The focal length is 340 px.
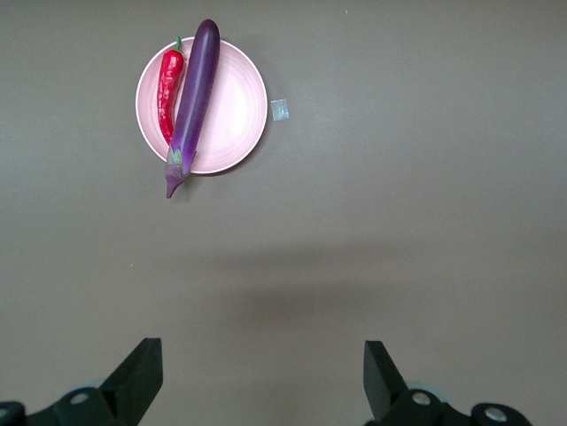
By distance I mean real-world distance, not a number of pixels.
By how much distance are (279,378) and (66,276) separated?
0.390 m

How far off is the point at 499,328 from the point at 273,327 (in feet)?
1.196

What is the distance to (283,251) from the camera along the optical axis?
546 millimetres

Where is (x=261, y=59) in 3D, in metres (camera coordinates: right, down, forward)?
(-0.037, -0.238, 0.517)

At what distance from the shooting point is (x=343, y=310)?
0.553 m

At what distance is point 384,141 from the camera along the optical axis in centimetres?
52.3

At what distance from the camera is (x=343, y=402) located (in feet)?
1.872

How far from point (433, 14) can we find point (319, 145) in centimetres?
25.2

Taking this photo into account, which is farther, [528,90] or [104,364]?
[104,364]

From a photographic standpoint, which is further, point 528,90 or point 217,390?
point 217,390

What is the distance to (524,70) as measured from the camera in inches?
19.85

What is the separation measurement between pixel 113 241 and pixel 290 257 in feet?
0.937

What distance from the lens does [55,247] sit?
555 millimetres

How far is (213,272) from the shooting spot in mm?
552

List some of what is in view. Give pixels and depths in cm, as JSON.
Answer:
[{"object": "small pale scrap", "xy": [281, 108], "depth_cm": 52.4}]

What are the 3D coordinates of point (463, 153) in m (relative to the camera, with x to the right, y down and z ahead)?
(0.271, -0.097, 0.521)

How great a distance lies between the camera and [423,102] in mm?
514
